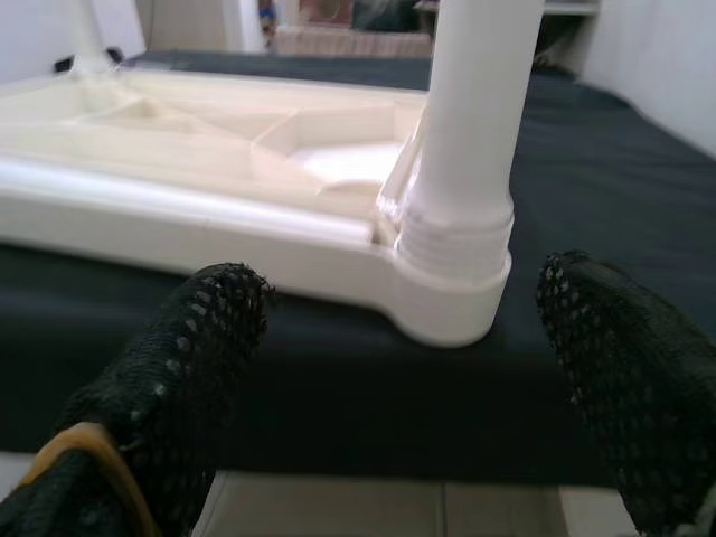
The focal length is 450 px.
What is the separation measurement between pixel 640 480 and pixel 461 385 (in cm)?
14.4

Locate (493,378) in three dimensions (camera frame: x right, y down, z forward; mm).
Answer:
(61, 52, 206)

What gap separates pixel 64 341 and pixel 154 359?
0.644 ft

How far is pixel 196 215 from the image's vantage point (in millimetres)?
228

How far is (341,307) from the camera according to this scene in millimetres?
224

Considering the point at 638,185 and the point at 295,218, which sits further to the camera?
the point at 638,185

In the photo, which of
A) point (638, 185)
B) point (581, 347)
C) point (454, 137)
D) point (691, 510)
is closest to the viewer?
point (691, 510)

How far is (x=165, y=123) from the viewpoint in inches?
14.91

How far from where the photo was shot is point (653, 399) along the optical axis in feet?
0.207

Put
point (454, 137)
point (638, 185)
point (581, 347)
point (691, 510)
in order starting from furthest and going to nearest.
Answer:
point (638, 185)
point (454, 137)
point (581, 347)
point (691, 510)

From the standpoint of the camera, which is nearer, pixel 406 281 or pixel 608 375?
pixel 608 375

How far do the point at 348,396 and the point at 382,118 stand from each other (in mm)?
308

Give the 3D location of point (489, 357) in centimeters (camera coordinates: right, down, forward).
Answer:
(5.8, 4.2, 20.4)

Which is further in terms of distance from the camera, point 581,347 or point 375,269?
point 375,269

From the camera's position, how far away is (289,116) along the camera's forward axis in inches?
15.83

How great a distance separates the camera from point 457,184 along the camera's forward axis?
176 mm

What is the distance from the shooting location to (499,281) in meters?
0.193

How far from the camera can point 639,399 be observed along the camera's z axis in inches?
2.60

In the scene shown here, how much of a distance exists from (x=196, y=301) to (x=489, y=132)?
12.9 cm

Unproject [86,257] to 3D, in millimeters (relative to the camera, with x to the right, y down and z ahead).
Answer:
(-152, -4, 253)

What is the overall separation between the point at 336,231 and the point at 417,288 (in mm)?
52

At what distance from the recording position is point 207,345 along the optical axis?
7.2 cm

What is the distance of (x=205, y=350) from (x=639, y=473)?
68 millimetres
